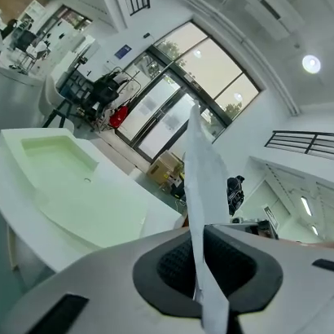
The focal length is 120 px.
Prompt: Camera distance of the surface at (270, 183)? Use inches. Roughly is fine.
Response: 139 inches

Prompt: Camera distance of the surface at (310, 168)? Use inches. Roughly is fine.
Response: 53 inches

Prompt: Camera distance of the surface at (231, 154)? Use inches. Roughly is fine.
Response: 133 inches

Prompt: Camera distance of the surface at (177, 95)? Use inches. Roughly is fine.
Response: 129 inches

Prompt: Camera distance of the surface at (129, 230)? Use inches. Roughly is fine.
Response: 17 inches

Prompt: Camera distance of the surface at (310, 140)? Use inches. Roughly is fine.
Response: 65 inches

